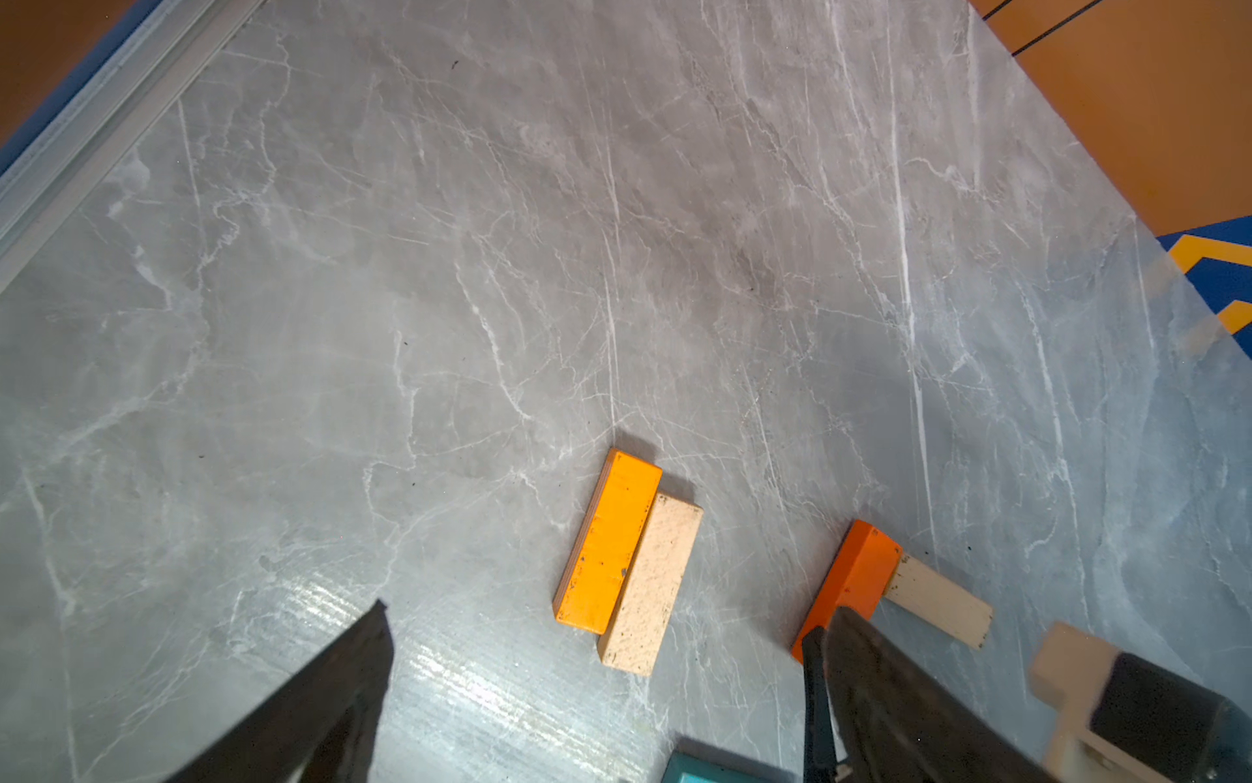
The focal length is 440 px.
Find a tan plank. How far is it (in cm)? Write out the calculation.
Pixel: (632, 637)
Endpoints: (626, 576), (676, 595)
Span in pixels = √((676 - 626)² + (595 - 576)²) = 53 px
Actual span ≈ 3.0 cm
Distance from the camera = focal length × actual span / span in pixels = 440 × 3.0 / 53 = 24.9 cm
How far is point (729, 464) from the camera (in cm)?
26.3
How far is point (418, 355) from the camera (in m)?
0.221
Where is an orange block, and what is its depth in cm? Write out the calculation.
Pixel: (867, 558)
Endpoints: (822, 586), (873, 611)
Span in pixels = √((873 - 822)² + (611 - 586)²) = 57 px
Actual span ≈ 3.3 cm
Distance from the camera = focal length × actual span / span in pixels = 440 × 3.3 / 57 = 25.5 cm
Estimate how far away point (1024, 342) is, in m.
0.321
